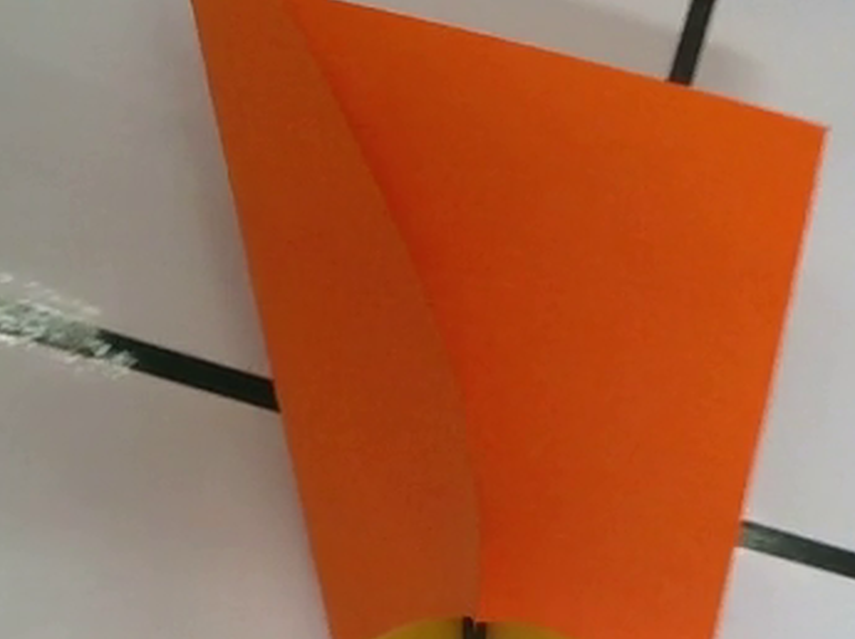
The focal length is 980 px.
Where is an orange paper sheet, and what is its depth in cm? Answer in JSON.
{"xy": [524, 253], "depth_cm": 12.9}
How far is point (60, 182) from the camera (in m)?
0.122
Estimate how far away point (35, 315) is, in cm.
12.2
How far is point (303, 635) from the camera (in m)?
0.129
